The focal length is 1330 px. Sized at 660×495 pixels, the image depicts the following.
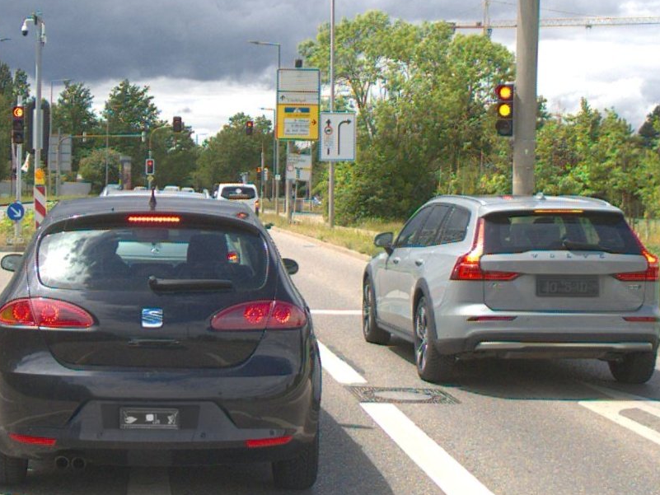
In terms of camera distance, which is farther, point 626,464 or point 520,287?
point 520,287

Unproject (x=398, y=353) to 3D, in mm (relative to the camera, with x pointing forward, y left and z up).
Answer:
(12933, -645, -965)

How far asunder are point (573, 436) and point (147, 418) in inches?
135

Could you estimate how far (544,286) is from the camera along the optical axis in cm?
1003

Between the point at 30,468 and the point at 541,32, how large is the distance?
703 inches

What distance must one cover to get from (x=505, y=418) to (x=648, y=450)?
52.4 inches

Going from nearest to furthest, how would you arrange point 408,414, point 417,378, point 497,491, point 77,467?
point 77,467 → point 497,491 → point 408,414 → point 417,378

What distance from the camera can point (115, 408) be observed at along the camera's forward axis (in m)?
6.17

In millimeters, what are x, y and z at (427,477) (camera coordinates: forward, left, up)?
(7267, -508, -1165)

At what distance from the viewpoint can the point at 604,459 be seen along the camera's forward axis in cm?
796

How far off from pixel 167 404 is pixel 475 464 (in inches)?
85.6

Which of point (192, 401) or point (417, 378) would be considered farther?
point (417, 378)

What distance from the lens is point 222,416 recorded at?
6213mm

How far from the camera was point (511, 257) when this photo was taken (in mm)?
10290

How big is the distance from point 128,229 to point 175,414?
0.87 m

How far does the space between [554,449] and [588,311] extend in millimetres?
2250

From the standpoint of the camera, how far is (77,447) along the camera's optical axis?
617 cm

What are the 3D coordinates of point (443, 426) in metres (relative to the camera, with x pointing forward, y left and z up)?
(8.94, -0.74, -1.11)

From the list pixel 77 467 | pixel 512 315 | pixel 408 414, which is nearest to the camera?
pixel 77 467

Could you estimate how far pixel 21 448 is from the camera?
6268 millimetres

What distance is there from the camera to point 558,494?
699 centimetres

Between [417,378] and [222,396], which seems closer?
[222,396]

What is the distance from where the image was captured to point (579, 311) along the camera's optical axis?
1028cm
